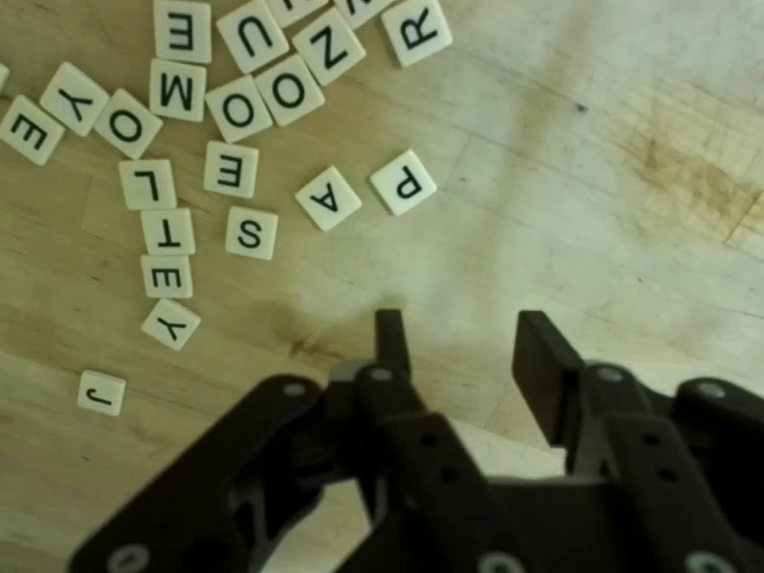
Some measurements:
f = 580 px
In this photo, which edge of the partly hidden tile at [30, 130] faces toward the small square cream-coloured tile at [401, 181]: left or right?
right
Were the partly hidden tile at [30, 130] and the small square cream-coloured tile at [401, 181] swapped, would the camera then see the partly hidden tile at [30, 130] to the left or right of the small square cream-coloured tile at [401, 181]?
right
